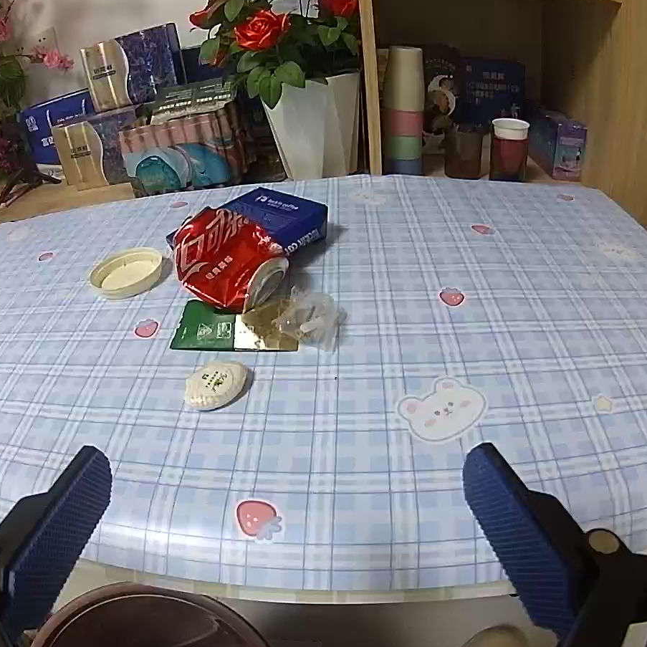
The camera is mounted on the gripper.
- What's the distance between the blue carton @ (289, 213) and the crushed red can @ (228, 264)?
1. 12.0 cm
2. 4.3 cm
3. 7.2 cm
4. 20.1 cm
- 1
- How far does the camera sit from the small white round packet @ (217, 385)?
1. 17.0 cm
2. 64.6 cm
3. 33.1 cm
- 3
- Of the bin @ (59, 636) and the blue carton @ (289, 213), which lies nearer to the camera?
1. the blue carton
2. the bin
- 2
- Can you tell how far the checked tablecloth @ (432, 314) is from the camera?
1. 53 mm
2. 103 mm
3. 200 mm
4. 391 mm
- 4
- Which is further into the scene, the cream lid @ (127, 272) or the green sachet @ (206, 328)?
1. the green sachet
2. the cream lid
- 2
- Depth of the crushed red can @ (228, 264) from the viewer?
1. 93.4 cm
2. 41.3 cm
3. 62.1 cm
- 2
